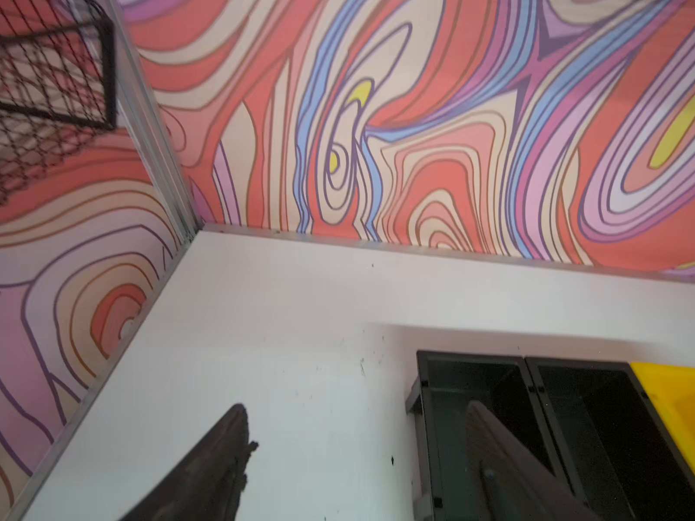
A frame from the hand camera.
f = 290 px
Input: Say the depth of the surface at x=337, y=205. Answer in cm. Format: JSON
Output: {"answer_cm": 52}
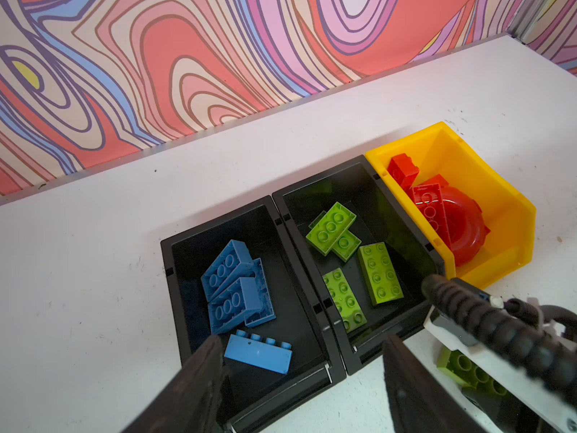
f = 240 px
Input: Say the depth of the surface at x=305, y=298. Answer in cm. Format: JSON
Output: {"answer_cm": 23}
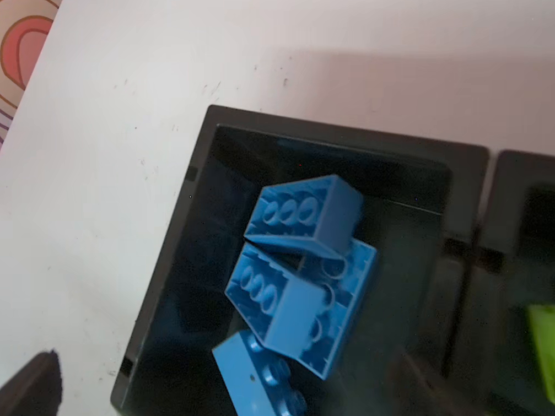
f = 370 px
Input: Say the depth of the surface at x=104, y=179. Answer in cm. Format: JSON
Output: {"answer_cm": 31}
